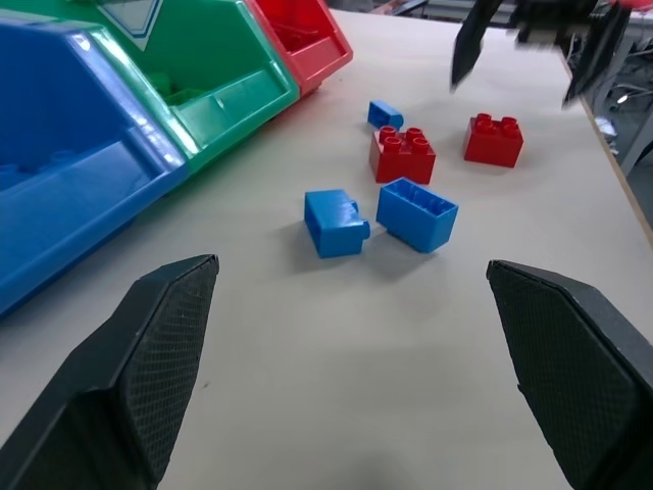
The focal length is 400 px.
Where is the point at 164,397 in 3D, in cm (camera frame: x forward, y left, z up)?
(6.9, 2.8, -2.6)

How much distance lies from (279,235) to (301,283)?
0.034 m

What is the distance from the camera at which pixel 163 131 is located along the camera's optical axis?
17.2cm

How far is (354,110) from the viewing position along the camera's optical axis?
0.327m

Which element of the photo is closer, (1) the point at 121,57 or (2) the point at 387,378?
(2) the point at 387,378

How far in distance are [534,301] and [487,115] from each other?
0.216 meters

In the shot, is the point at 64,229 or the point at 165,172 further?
the point at 165,172

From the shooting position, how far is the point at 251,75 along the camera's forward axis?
0.241 metres

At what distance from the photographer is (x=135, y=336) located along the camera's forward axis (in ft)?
0.204

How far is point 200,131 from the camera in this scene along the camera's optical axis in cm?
19.2

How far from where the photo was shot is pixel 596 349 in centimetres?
6.3

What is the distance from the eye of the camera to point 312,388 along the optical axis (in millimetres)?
126

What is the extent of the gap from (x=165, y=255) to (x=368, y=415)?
0.361ft

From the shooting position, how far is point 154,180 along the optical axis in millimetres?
159

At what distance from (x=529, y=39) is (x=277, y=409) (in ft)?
1.013

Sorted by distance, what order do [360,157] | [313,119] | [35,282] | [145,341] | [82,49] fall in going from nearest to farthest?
[145,341] < [35,282] < [82,49] < [360,157] < [313,119]

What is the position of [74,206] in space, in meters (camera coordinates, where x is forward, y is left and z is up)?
(0.134, 0.084, 0.013)

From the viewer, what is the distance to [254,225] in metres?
0.197

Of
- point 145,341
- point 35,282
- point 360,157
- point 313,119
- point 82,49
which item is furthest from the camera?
point 313,119

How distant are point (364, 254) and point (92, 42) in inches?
5.55

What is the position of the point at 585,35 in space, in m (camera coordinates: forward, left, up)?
(0.273, -0.179, 0.146)

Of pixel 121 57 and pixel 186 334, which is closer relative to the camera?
pixel 186 334

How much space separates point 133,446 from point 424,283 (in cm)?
13.3
